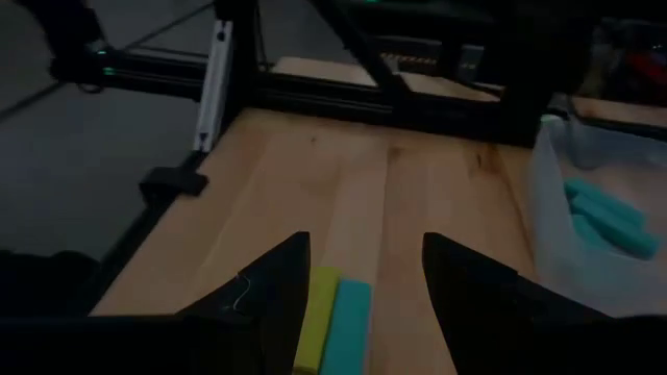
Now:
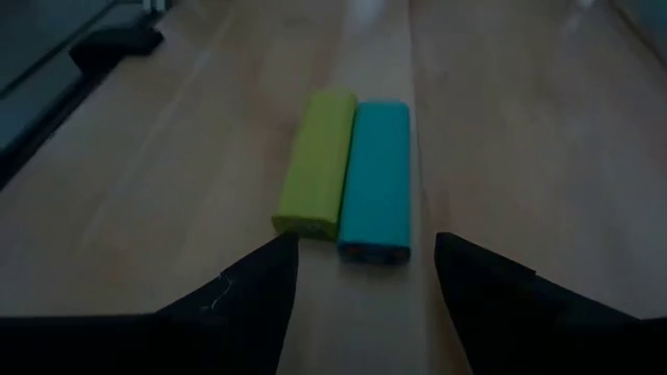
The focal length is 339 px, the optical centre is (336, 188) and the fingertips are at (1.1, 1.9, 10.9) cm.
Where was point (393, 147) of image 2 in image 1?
[357, 319]
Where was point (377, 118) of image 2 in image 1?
[350, 293]
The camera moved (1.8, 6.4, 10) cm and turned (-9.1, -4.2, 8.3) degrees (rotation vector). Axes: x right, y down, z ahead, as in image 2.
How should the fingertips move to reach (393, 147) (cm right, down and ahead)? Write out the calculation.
In image 1: (357, 319)
Lens distortion: small
Corrected for the turn = (357, 319) rotated by (9.1, 4.2, -8.3) degrees = (395, 255)
Shift in y = 255 - 147 = 108 px
Pixels from centre = 255 - 188 = 67 px
Depth = (focal length * move down - pixels from centre * move ahead) / shift = (339 * 6.4 - 67 * 10) / 108 = (2169.6 - 670) / 108 = 1499.6 / 108 = 13.9 cm
Right of the camera = (x - centre x) * depth / focal length = (393 - 336) * 13.9 / 339 = 2.3 cm
Down from the camera = (y - centre y) * depth / focal length = (147 - 188) * 13.9 / 339 = -1.7 cm
Offset = (right, down, depth) - fingertips = (2.3, -1.7, 13.9) - (1.1, 1.9, 10.9) = (1.2, -3.6, 3.0) cm
Would closing now pinch that exact spot? no
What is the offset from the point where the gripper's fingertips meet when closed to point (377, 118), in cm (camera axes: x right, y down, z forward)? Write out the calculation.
In image 1: (350, 293)
Lens distortion: small
Corrected for the turn = (350, 293) rotated by (9.1, 4.2, -8.3) degrees = (385, 232)
Shift in y = 232 - 118 = 114 px
Pixels from centre = 232 - 188 = 44 px
Depth = (focal length * move down - pixels from centre * move ahead) / shift = (339 * 6.4 - 44 * 10) / 114 = (2169.6 - 440) / 114 = 1729.6 / 114 = 15.2 cm
Right of the camera = (x - centre x) * depth / focal length = (377 - 336) * 15.2 / 339 = 1.8 cm
Down from the camera = (y - centre y) * depth / focal length = (118 - 188) * 15.2 / 339 = -3.1 cm
Offset = (right, down, depth) - fingertips = (1.8, -3.1, 15.2) - (1.1, 1.9, 10.9) = (0.7, -5.0, 4.3) cm
Would closing now pinch that exact spot? no
